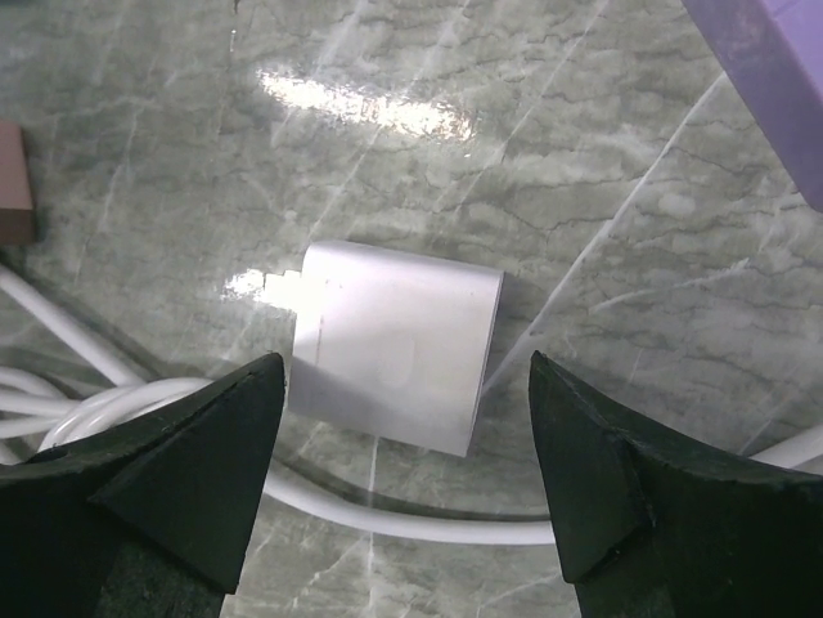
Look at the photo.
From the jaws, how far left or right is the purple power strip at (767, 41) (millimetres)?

87 mm right

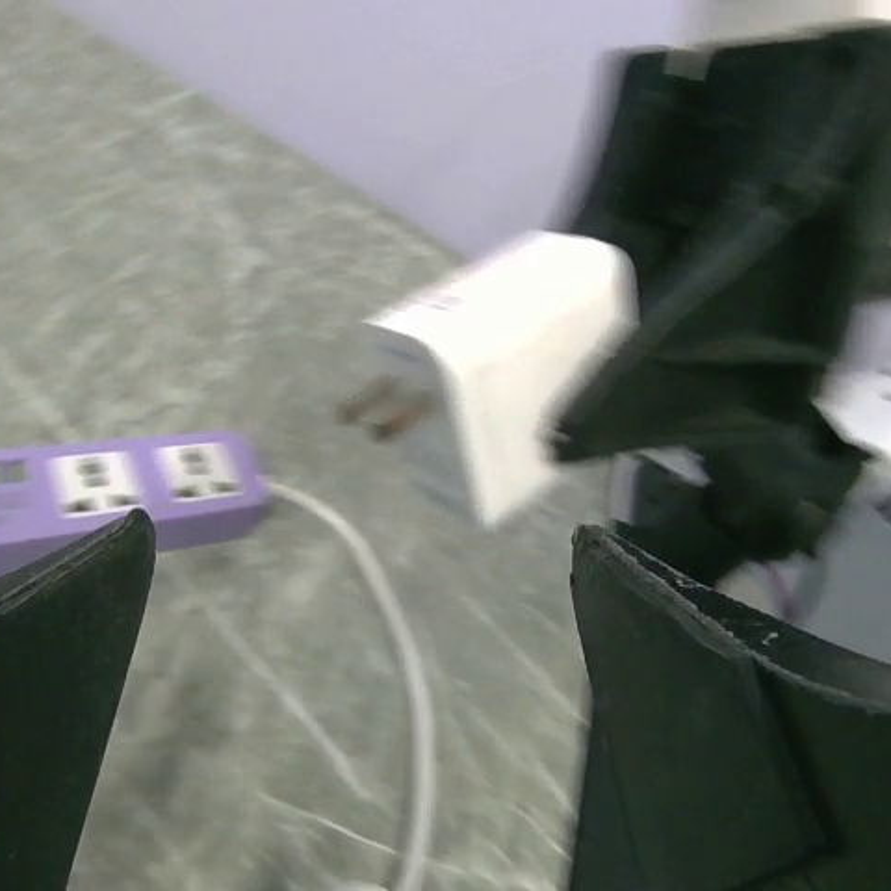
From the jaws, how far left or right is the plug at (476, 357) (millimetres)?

23 mm right

